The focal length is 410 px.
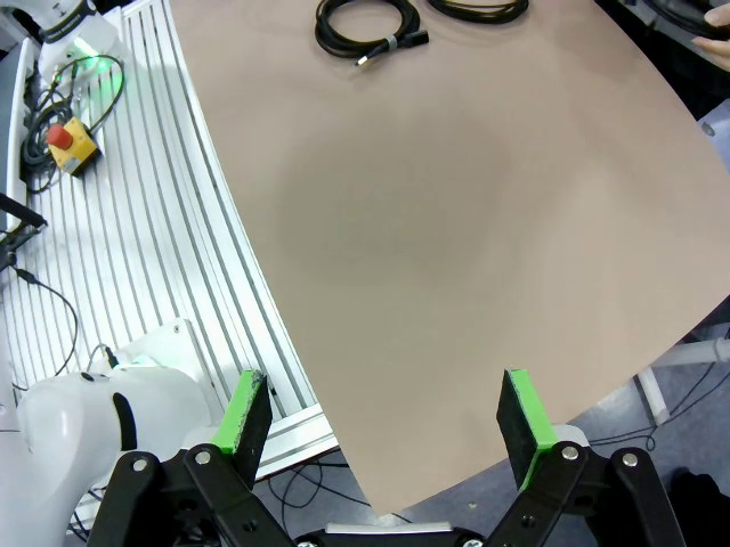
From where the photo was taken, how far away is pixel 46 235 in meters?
0.598

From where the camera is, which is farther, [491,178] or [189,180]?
[189,180]

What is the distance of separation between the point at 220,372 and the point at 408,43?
484mm

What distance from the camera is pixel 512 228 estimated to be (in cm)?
39.0

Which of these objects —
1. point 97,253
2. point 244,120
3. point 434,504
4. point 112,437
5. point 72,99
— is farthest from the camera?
point 434,504

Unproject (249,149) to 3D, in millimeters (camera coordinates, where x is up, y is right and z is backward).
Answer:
(147, -128, -429)

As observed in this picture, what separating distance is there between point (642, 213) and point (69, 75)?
1.028 metres

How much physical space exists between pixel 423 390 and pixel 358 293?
10.8cm

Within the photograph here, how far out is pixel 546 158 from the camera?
1.326 ft

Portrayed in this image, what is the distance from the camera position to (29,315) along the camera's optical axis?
0.566m

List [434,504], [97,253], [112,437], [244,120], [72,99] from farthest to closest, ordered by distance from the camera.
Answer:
[434,504]
[72,99]
[97,253]
[244,120]
[112,437]

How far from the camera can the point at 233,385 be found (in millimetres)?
520

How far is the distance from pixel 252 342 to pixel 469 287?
29.8 centimetres

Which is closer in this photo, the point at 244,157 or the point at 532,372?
the point at 532,372

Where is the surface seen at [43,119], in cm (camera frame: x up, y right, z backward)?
(34.9, -68.3, -63.4)

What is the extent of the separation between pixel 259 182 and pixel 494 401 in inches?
12.65

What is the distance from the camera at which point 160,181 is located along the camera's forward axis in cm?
59.6

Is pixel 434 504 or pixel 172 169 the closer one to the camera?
pixel 172 169

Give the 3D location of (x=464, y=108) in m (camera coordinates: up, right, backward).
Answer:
(0.194, 0.110, -0.423)

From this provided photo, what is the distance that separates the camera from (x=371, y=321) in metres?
0.381

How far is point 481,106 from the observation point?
42.2cm

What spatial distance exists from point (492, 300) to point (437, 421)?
12.3 cm

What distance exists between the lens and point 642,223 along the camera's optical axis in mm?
382
